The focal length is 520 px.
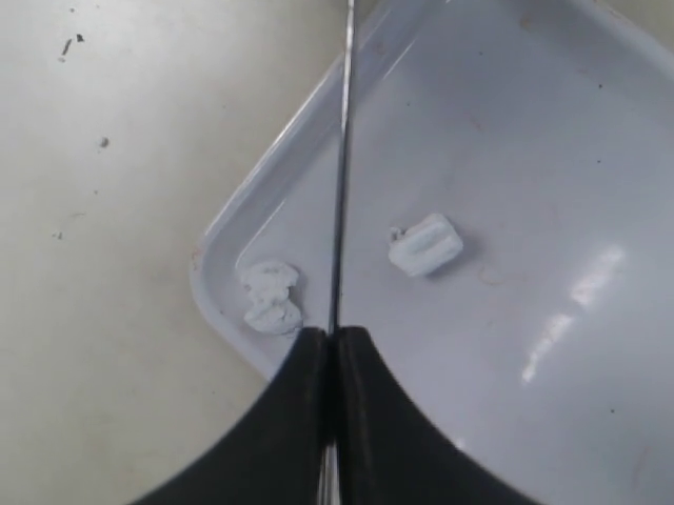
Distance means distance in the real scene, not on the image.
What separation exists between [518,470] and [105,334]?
19.8cm

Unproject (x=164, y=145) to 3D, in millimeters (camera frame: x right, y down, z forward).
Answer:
(-79, -39, 241)

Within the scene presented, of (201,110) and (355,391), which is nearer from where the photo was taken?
(355,391)

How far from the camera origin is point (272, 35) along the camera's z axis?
0.735ft

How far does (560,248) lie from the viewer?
0.657ft

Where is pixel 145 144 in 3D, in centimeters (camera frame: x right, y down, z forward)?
(-8.8, -4.0, 24.3)

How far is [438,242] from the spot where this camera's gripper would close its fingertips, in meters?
0.090

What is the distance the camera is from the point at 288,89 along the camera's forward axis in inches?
8.82

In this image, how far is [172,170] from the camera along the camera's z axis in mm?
241

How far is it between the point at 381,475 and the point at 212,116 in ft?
0.648

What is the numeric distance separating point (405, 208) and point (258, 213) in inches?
2.52

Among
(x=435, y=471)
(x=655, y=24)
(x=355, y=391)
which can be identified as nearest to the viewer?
(x=435, y=471)

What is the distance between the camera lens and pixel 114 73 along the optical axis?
0.801ft

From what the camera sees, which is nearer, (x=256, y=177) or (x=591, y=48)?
(x=591, y=48)

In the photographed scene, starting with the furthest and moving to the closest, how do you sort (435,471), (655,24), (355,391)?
(655,24)
(355,391)
(435,471)

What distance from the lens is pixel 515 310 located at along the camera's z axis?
0.677 ft

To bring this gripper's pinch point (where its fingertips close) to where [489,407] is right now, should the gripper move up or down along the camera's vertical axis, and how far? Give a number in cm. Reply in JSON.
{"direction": "down", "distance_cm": 4.0}

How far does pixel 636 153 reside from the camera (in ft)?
0.628

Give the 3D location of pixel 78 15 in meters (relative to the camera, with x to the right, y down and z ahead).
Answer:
(-0.121, -0.101, 0.246)

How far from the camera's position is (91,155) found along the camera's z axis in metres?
0.251

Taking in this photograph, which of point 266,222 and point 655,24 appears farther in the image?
point 266,222

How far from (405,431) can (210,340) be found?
18.2 centimetres

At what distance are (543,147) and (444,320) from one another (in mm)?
78

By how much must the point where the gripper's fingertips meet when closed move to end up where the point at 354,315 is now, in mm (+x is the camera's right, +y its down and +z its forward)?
(9, 5, 103)

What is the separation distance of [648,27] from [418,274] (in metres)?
0.120

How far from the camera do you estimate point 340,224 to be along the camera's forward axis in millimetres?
219

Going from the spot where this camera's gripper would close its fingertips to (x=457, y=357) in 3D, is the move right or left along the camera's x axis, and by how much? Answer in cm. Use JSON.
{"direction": "right", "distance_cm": 5.1}
